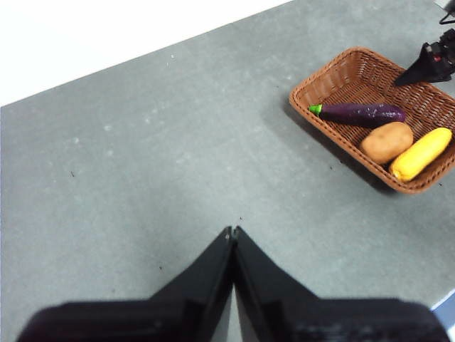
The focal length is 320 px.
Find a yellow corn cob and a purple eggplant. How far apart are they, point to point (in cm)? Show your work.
Yellow corn cob: at (421, 153), depth: about 51.7 cm
Purple eggplant: at (362, 112), depth: about 58.5 cm
Offset in the image plane: about 10.3 cm
Depth offset = 58.5 - 51.7 = 6.8 cm
Distance = sqrt(offset in the image plane^2 + depth offset^2) = sqrt(10.3^2 + 6.8^2) = 12.3 cm
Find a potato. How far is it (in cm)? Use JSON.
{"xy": [386, 142], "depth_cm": 53.5}
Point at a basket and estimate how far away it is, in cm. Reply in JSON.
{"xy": [340, 142], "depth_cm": 54.8}
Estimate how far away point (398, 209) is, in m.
0.529
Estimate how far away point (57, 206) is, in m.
0.560
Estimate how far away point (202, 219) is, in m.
0.534
